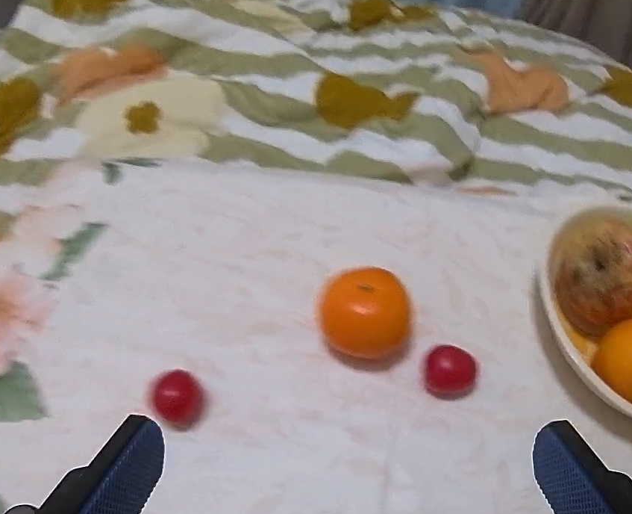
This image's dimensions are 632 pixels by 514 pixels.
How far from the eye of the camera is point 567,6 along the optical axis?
3.578ft

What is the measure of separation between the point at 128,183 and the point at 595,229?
0.383m

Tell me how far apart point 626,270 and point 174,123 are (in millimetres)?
699

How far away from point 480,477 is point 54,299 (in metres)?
0.327

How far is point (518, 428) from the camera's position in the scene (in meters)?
0.250

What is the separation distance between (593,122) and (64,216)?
89.4 cm

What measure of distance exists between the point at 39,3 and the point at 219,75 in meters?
0.578

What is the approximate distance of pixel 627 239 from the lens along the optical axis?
0.246m

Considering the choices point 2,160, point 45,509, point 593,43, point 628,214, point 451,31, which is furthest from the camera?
point 593,43

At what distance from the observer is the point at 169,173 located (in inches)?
15.80

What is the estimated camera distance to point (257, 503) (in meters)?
0.228

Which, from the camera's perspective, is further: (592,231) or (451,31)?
(451,31)

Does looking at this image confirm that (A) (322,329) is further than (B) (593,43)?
No

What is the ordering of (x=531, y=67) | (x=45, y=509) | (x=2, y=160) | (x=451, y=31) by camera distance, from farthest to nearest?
1. (x=451, y=31)
2. (x=531, y=67)
3. (x=2, y=160)
4. (x=45, y=509)

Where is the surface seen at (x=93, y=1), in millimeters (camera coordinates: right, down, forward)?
(-532, -609, 873)

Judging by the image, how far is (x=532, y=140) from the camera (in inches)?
29.37

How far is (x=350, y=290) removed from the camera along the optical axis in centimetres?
26.7

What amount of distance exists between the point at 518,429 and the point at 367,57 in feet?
2.764

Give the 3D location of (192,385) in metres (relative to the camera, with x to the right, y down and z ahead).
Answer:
(-0.073, 0.074, 0.256)

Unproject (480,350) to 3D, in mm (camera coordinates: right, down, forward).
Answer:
(108, 60, 285)

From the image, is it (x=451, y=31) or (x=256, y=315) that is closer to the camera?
(x=256, y=315)

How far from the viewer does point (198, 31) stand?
85.1cm

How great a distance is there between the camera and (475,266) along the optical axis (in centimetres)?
32.9
